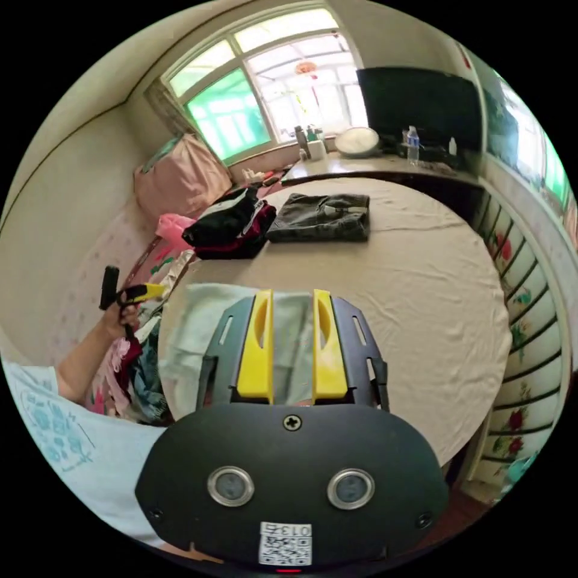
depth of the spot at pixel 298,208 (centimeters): 59.6
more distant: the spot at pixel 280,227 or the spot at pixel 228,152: spot at pixel 228,152
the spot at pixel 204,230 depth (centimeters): 54.9
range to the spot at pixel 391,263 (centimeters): 39.8
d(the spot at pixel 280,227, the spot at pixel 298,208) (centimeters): 12.2
